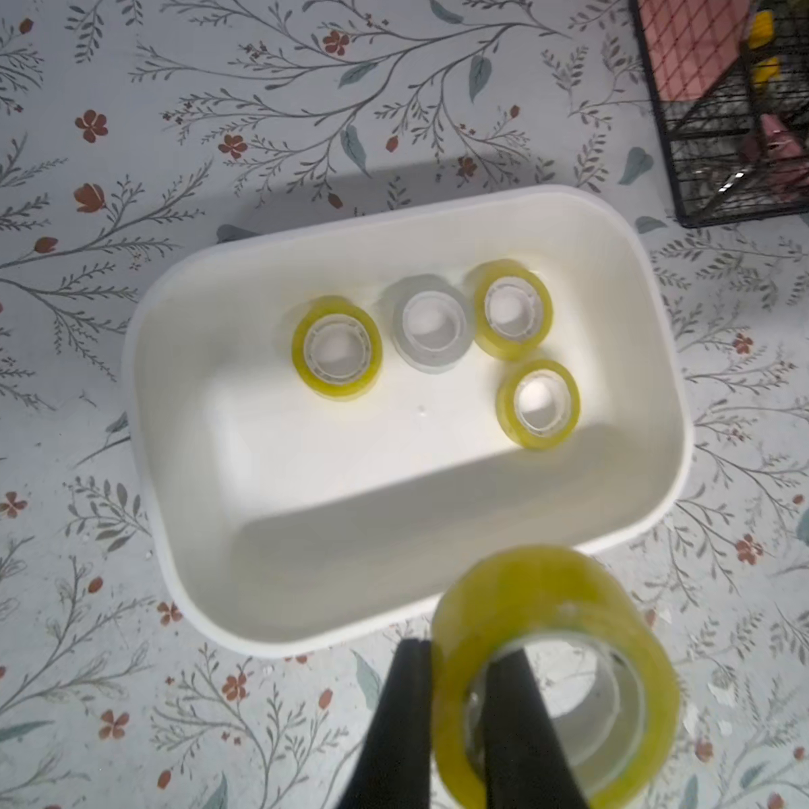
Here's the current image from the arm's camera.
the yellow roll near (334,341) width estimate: 48 mm
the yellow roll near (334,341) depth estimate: 251 mm
